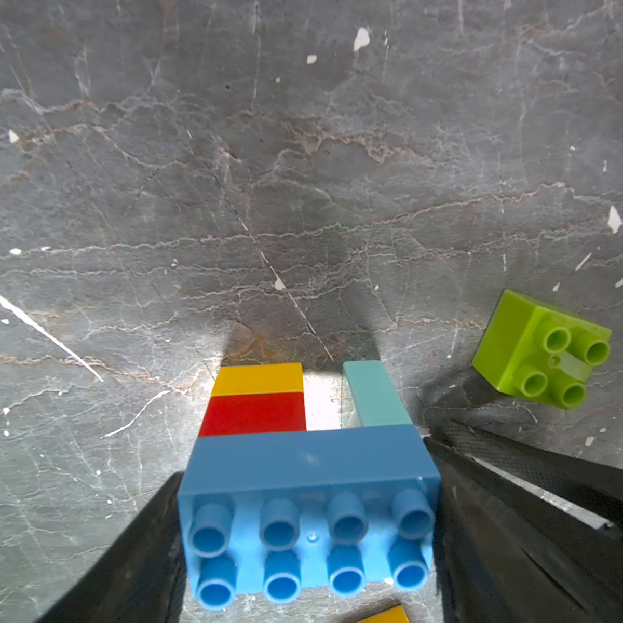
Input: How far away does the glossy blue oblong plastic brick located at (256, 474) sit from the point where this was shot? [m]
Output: 0.081 m
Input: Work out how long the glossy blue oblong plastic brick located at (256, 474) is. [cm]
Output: 5.7 cm
